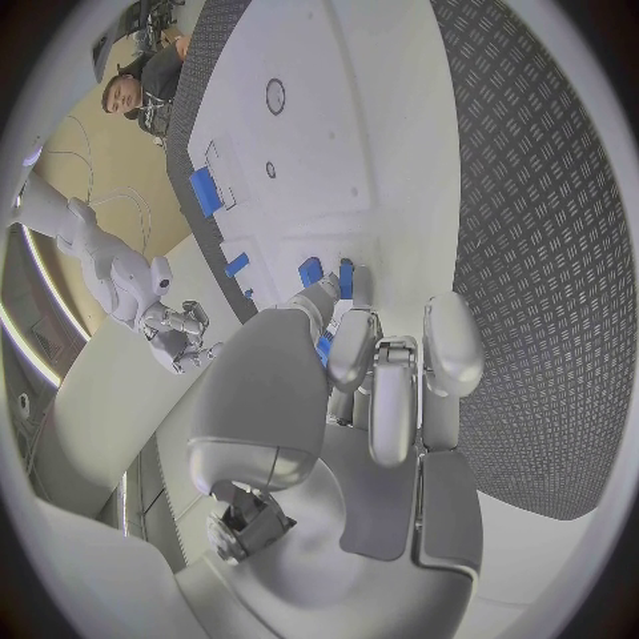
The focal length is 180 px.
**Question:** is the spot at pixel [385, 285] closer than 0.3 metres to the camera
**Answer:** Yes

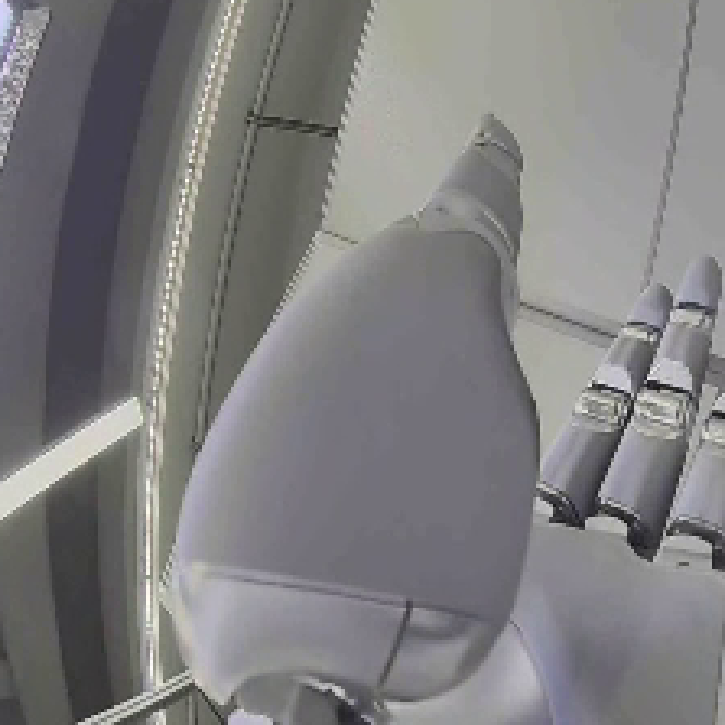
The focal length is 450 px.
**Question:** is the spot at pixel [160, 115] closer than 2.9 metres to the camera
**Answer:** Yes

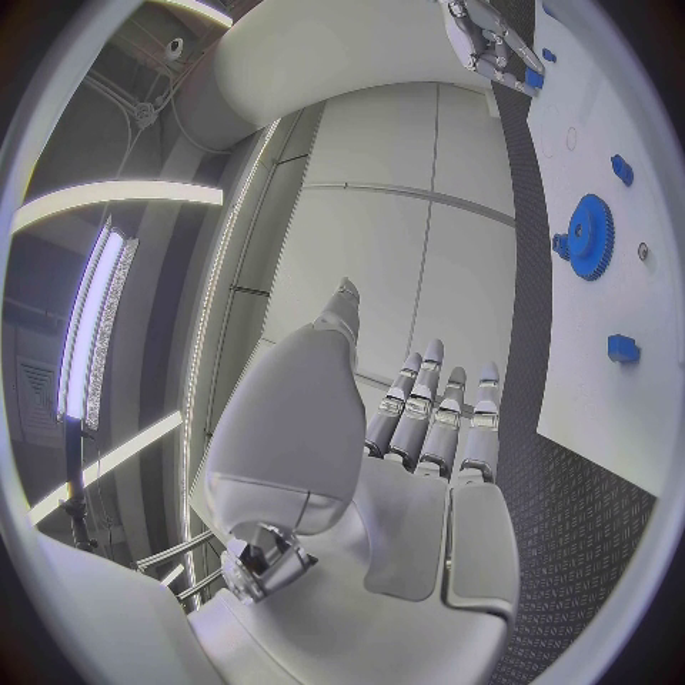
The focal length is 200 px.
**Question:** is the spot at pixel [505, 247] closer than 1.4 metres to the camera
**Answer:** Yes

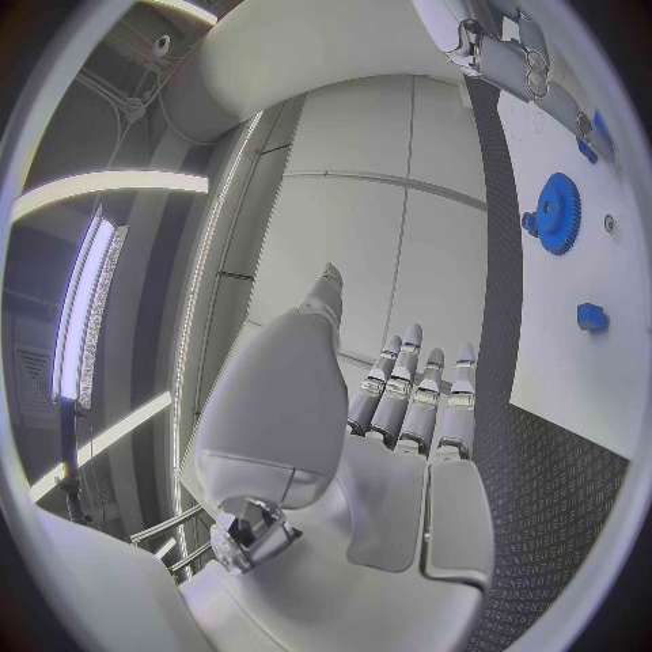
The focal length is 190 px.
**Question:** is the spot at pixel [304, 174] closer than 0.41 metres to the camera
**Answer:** No

